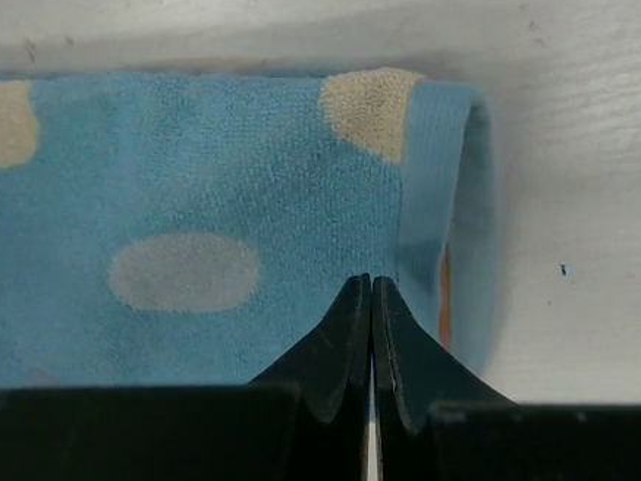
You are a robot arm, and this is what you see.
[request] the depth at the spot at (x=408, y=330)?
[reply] Depth: 10.3 centimetres.
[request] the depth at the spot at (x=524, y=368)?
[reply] Depth: 20.0 centimetres.
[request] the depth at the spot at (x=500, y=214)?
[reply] Depth: 17.5 centimetres.
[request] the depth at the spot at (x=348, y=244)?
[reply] Depth: 16.8 centimetres.
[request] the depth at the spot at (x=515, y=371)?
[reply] Depth: 20.2 centimetres.
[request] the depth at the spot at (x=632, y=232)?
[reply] Depth: 16.6 centimetres.
